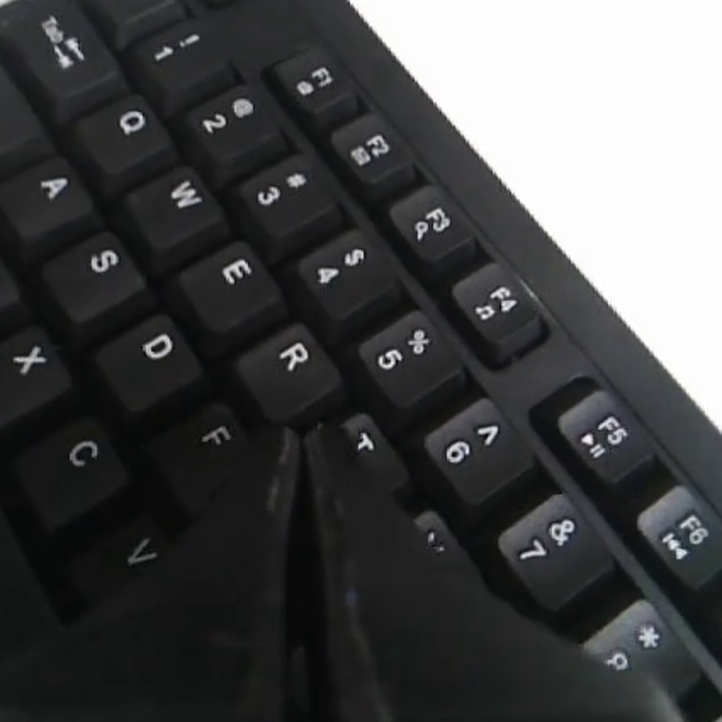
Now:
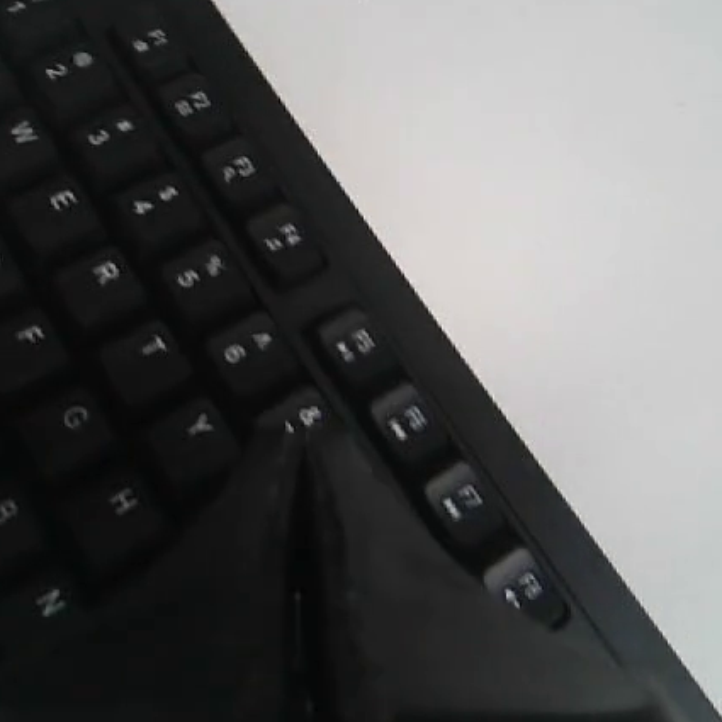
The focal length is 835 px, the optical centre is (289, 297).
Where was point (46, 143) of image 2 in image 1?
[211, 206]
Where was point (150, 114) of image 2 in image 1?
[322, 165]
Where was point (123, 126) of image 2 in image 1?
[294, 181]
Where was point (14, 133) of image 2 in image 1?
[174, 196]
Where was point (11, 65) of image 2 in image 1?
[163, 119]
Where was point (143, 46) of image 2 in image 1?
[308, 88]
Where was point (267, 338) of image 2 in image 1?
[494, 431]
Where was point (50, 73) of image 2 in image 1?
[207, 126]
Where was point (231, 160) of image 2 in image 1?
[423, 214]
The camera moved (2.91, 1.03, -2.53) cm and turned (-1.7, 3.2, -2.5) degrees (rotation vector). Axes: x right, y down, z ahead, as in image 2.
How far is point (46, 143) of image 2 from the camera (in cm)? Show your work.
Match in image 1: (211, 206)
Lens distortion: small
Without the rotation = (211, 206) rotated by (1.7, -3.2, 2.5) degrees = (168, 176)
Shift in x = 168 - 46 = 122 px
Pixels from centre = 168 - 289 = -121 px
Depth = (focal length * move right - pixels from centre * move ahead) / shift = (835 * 2.91 - (-121) * (-2.53)) / 122 = (2429.85 - 306.13) / 122 = 2123.72 / 122 = 17.4 cm
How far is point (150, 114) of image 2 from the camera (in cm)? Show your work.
Match in image 1: (322, 165)
Lens distortion: small
Without the rotation = (322, 165) rotated by (1.7, -3.2, 2.5) degrees = (282, 140)
Shift in x = 282 - 150 = 132 px
Pixels from centre = 282 - 289 = -7 px
Depth = (focal length * move right - pixels from centre * move ahead) / shift = (835 * 2.91 - (-7) * (-2.53)) / 132 = (2429.85 - 17.71) / 132 = 2412.14 / 132 = 18.3 cm
